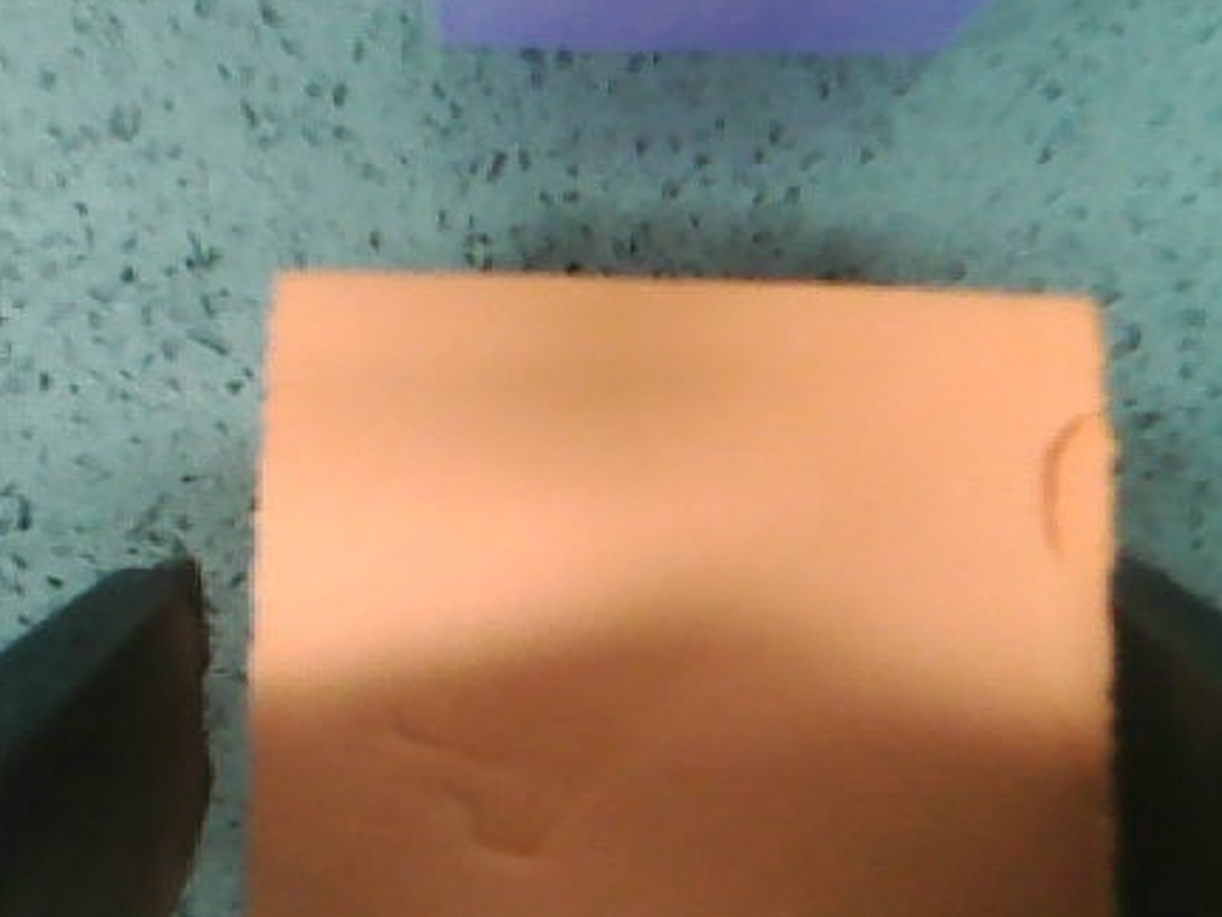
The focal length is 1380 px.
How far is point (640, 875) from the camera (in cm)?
9.6
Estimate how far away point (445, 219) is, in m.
0.162
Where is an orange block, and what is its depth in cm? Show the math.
Location: (683, 646)
Opposite edges: (253, 672), (1110, 672)
Apparent span = 1110 - 253 = 857 px
Physical span ≈ 6.1 cm
Distance = focal length * physical span / apparent span = 1380 * 6.1 / 857 = 9.8 cm
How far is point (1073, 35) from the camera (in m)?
0.172
